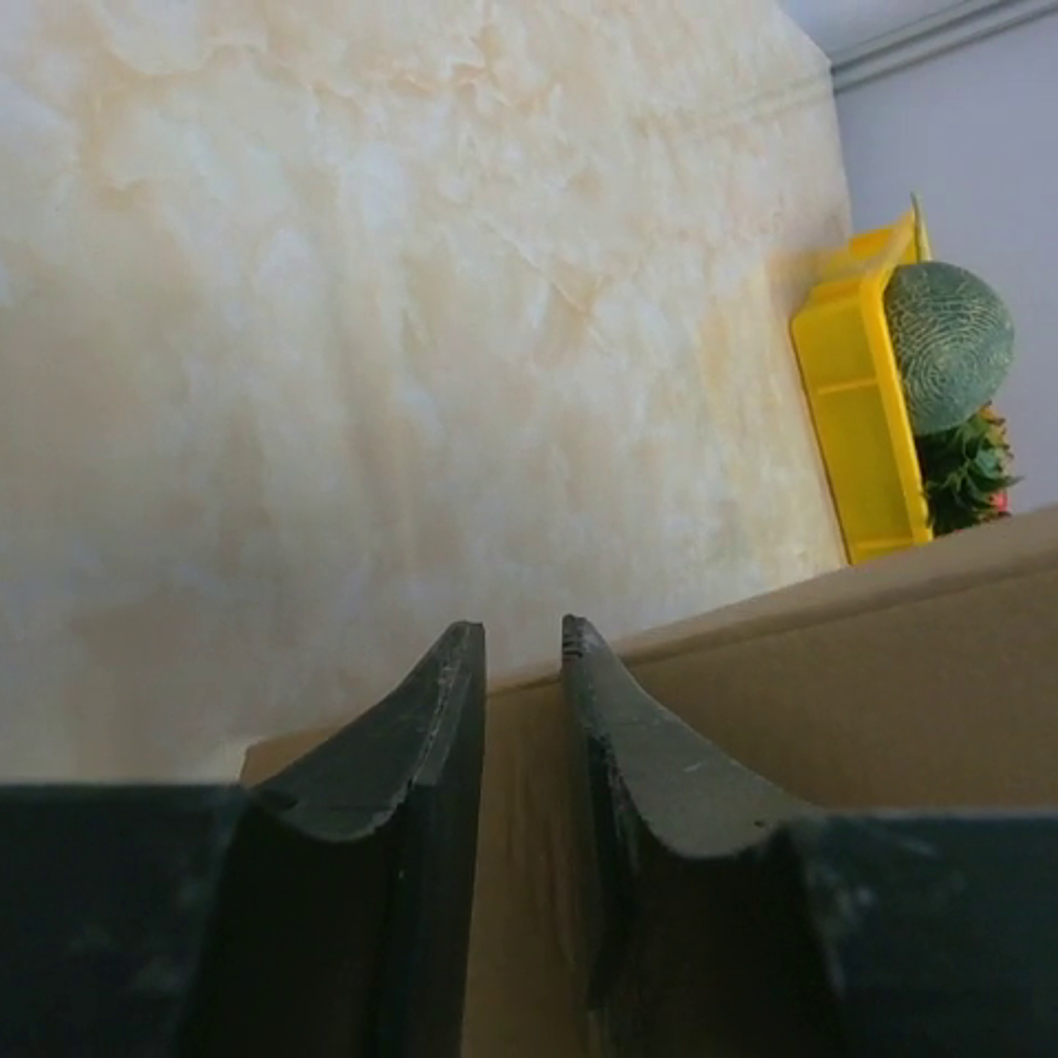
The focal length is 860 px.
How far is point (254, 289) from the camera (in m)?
0.217
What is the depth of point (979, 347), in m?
0.559
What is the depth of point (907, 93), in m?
0.804
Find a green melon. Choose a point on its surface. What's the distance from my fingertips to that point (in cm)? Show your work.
Where the fingertips would meet: pixel (521, 641), depth: about 14.9 cm
Green melon: pixel (953, 329), depth: about 55.7 cm
Ahead = object depth - fingertip depth = 55.7 - 14.9 = 40.8 cm
Right of the fingertips: about 28.4 cm
Down from the fingertips: about -15.0 cm
Distance = sqrt(ahead^2 + right^2 + down^2) = sqrt(40.8^2 + 28.4^2 + (-15.0)^2) = 51.9 cm
